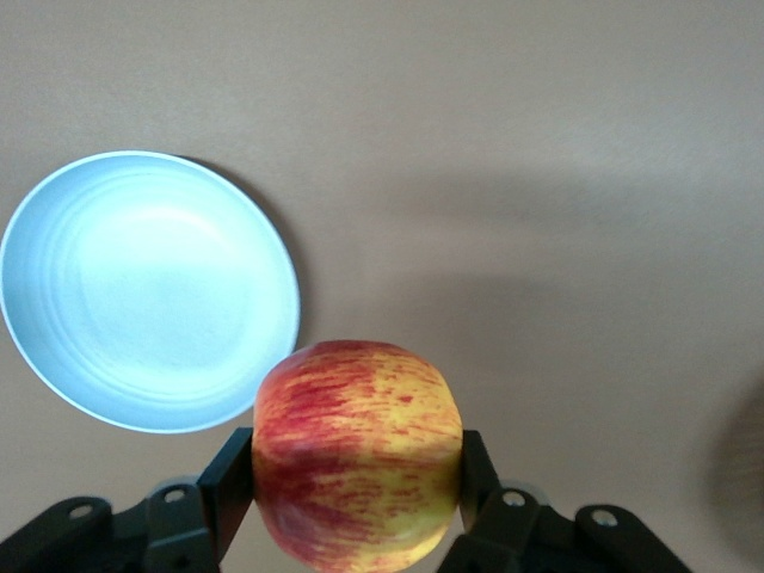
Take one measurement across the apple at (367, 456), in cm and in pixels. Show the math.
True size ~ 6.0 cm
Edge pixels: (253, 456), (460, 456)
Apparent size = 460 - 253 = 207 px
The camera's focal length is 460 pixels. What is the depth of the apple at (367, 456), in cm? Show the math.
Distance from the camera = focal length * true size / apparent size = 460 * 6.0 / 207 = 13.3 cm
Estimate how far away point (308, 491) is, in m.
0.121
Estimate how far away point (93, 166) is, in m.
0.295
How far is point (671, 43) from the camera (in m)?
0.308
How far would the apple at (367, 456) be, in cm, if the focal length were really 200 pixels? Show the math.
Distance from the camera = focal length * true size / apparent size = 200 * 6.0 / 207 = 5.8 cm
